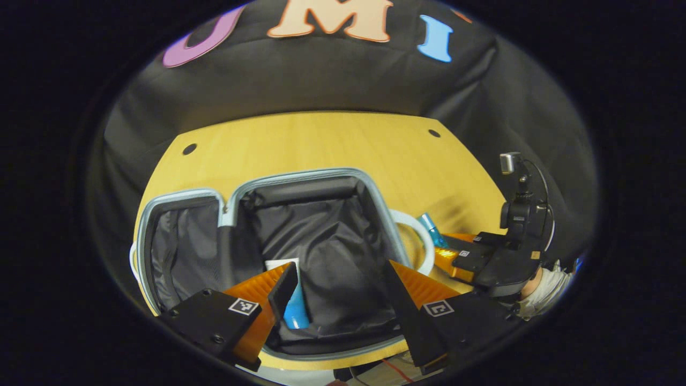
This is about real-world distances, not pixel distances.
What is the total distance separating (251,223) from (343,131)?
0.374 metres

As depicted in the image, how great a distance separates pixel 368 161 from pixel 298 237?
0.857 ft

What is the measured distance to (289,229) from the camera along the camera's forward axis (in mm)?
265

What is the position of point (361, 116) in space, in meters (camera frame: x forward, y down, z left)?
(0.530, -0.314, -0.067)

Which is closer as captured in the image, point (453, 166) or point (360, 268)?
point (360, 268)

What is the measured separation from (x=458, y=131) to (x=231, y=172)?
86.3 centimetres

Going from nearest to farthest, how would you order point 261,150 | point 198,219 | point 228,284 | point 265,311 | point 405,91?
point 265,311 < point 228,284 < point 198,219 < point 261,150 < point 405,91

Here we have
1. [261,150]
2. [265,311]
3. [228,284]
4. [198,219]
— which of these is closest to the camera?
[265,311]

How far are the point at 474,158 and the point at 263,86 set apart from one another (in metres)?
0.792

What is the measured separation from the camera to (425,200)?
14.05 inches

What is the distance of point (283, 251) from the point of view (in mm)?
242

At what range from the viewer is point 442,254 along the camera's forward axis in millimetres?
220

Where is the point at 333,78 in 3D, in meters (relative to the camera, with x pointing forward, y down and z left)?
(0.392, -0.399, 0.025)

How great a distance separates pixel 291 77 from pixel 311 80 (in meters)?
0.059

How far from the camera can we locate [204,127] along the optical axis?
1.328 ft

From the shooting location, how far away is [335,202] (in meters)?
0.307

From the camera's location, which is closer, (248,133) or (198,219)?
(198,219)

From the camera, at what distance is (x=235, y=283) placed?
0.148m

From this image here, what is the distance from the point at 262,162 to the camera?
357 millimetres

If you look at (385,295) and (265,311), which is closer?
(265,311)

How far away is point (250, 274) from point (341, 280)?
0.430 feet

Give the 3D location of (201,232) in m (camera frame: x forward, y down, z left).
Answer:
(0.198, 0.064, 0.221)

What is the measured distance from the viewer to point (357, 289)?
0.223 metres
